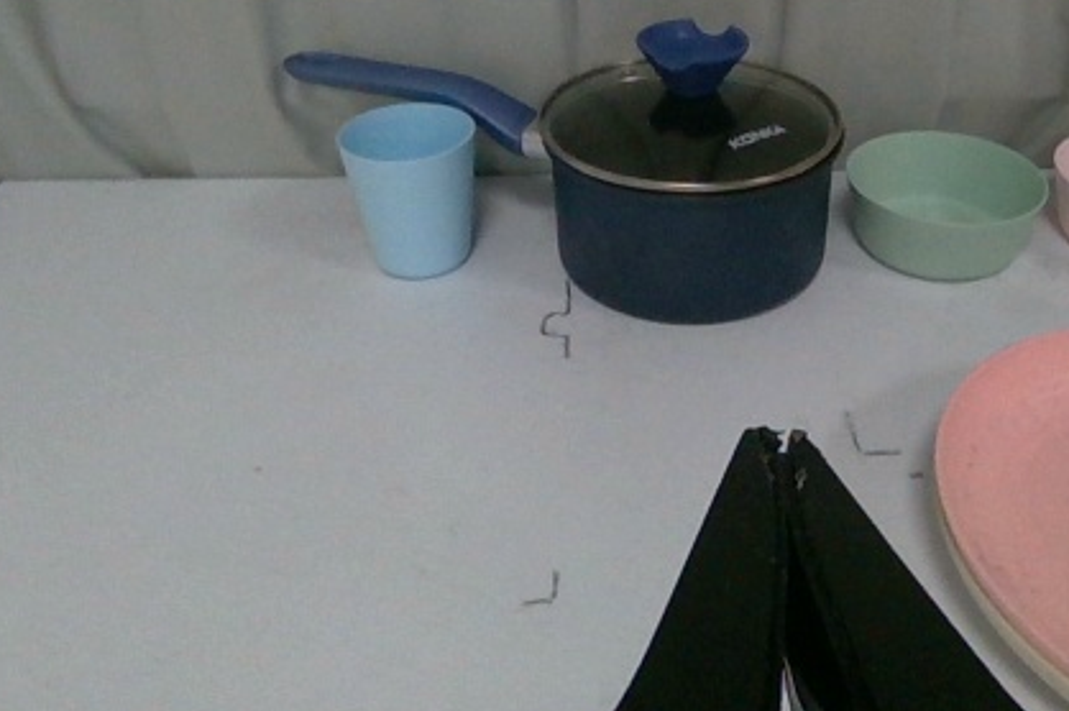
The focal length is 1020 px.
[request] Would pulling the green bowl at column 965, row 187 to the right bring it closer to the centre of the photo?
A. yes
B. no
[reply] B. no
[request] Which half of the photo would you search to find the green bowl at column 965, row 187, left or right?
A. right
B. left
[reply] A. right
